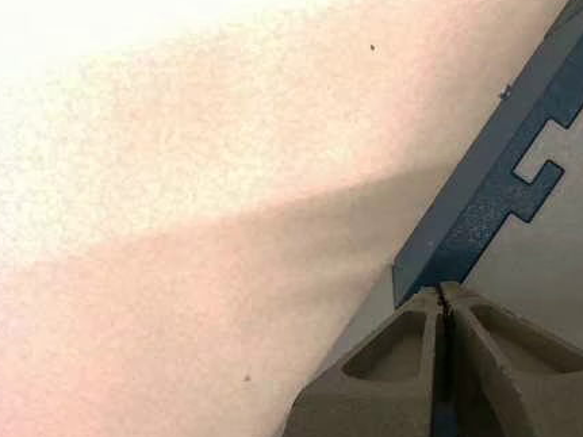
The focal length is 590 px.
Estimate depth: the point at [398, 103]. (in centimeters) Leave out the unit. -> 15.5
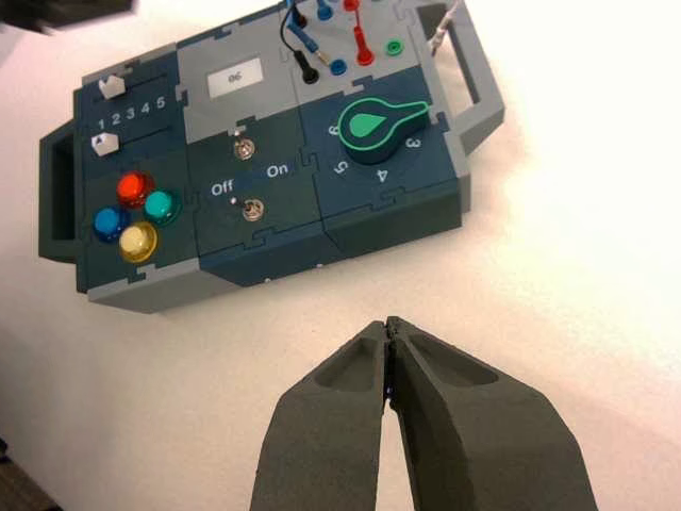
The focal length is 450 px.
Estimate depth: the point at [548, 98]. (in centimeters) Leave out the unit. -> 38.7
